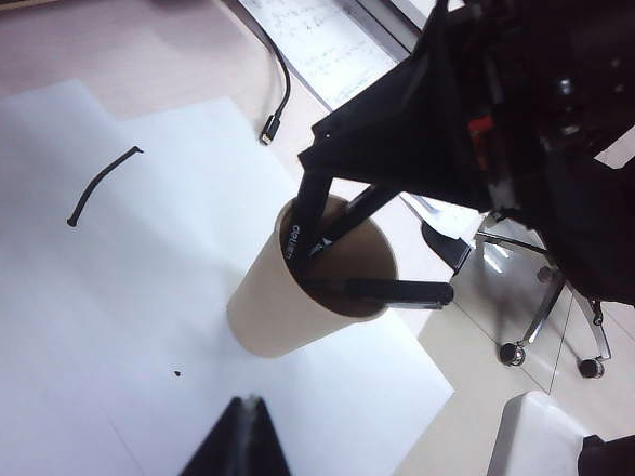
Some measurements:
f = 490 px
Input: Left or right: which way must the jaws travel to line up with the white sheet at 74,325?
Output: Left!
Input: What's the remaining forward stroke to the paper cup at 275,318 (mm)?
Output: Something like 140 millimeters.
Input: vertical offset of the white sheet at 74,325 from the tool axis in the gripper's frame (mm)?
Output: It's 99 millimeters down in the gripper's frame.
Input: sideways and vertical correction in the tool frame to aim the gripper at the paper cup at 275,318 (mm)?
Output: Go 4 millimeters left and 97 millimeters down.
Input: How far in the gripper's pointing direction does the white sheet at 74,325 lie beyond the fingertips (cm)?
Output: 13.8 centimeters more.
